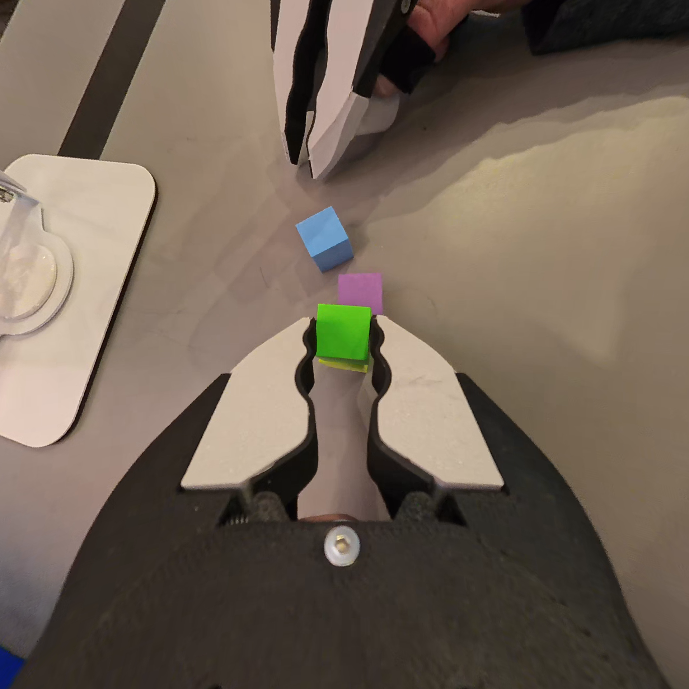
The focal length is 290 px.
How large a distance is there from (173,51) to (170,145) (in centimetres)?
9.6

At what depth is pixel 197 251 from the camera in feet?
0.709

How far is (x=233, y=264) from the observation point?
209 millimetres

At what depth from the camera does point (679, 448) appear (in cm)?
14.7

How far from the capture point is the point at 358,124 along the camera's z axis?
16.9 centimetres

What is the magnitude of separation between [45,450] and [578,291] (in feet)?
1.214

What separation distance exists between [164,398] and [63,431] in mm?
78

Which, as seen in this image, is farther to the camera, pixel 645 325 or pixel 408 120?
pixel 408 120

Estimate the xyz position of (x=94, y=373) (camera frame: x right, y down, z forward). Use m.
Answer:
(-0.184, 0.021, 0.213)

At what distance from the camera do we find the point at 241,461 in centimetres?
6.6

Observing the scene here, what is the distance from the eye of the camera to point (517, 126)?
19.0 cm

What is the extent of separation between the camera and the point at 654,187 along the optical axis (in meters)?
0.169

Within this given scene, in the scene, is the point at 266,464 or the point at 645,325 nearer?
the point at 266,464

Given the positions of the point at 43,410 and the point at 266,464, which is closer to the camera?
the point at 266,464

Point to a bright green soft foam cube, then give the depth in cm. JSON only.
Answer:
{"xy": [343, 332], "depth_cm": 13.4}

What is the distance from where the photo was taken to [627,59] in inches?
7.27

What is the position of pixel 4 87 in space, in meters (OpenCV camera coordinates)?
(-0.336, -0.254, 0.285)

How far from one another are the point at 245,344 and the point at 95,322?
0.396 ft
